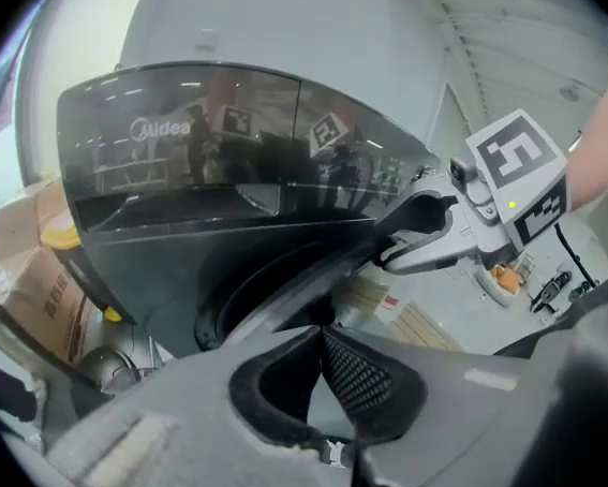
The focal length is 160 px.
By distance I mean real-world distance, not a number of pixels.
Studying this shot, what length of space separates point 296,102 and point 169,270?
190mm

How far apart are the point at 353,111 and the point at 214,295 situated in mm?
252

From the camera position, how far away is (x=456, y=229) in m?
0.11

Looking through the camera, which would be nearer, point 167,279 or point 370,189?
point 167,279

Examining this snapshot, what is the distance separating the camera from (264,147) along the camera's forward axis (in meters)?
0.12

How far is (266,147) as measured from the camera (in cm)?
11.8

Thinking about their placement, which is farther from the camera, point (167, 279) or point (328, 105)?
point (167, 279)

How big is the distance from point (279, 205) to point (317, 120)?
8.4cm

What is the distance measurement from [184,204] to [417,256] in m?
0.21

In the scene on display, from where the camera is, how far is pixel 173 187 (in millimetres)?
104

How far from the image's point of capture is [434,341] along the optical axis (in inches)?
33.97

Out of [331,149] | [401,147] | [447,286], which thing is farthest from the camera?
[447,286]

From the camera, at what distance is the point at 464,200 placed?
106 mm

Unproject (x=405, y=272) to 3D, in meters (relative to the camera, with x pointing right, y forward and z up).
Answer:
(0.103, 0.145, -0.030)

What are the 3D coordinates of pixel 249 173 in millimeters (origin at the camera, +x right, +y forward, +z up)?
(-45, 124, 57)

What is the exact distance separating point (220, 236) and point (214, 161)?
2.61 inches

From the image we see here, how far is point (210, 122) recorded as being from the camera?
92 millimetres

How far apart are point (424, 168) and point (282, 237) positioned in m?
0.27

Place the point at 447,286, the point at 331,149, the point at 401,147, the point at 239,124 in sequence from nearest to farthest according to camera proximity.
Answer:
the point at 239,124, the point at 331,149, the point at 401,147, the point at 447,286

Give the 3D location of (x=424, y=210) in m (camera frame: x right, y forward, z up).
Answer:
(0.143, 0.164, 0.041)

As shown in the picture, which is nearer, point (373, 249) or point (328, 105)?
point (328, 105)

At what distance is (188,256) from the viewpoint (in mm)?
140

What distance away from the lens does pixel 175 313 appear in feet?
0.56
